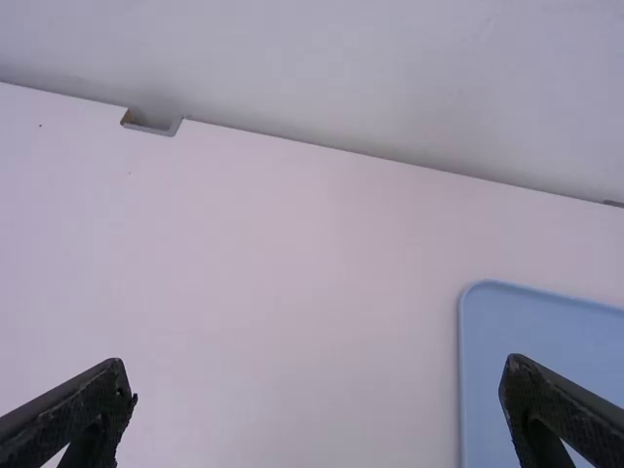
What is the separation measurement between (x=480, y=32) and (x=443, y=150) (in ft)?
0.47

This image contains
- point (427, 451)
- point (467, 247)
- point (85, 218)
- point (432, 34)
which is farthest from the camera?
point (467, 247)

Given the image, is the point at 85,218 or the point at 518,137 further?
the point at 518,137

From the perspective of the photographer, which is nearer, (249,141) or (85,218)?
(85,218)

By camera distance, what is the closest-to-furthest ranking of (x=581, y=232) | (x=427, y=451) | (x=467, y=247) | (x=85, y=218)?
(x=427, y=451) → (x=85, y=218) → (x=467, y=247) → (x=581, y=232)

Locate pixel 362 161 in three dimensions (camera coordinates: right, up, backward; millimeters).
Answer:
(57, 90, -446)

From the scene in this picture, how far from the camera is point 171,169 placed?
409 millimetres

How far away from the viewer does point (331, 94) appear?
414 mm

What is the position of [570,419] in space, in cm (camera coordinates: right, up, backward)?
(4.7, -3.3, -6.9)

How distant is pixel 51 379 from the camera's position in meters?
0.29

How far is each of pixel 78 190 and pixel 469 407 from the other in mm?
419

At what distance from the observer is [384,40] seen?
0.35m

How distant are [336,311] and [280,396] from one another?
0.289 ft

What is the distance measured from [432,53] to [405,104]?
0.06 metres

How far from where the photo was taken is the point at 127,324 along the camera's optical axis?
32.3 centimetres

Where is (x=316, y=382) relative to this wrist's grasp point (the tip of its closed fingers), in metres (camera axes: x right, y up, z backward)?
(0.002, -0.085, -0.222)

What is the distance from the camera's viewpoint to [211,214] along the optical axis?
1.267 ft

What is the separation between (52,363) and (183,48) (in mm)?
322

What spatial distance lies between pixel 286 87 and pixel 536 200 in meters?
0.32

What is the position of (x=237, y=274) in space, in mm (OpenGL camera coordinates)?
(-71, -33, -357)

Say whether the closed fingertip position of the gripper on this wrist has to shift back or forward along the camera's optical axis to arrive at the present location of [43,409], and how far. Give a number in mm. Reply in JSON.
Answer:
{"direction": "back", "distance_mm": 27}

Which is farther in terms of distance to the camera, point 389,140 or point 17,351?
point 389,140

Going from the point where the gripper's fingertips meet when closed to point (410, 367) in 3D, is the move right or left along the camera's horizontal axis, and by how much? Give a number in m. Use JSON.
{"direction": "right", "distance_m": 0.084}

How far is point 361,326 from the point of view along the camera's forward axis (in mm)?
346

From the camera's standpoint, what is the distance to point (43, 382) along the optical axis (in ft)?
0.96

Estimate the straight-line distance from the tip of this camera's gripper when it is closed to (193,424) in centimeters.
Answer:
24.3

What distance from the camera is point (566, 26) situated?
31.9cm
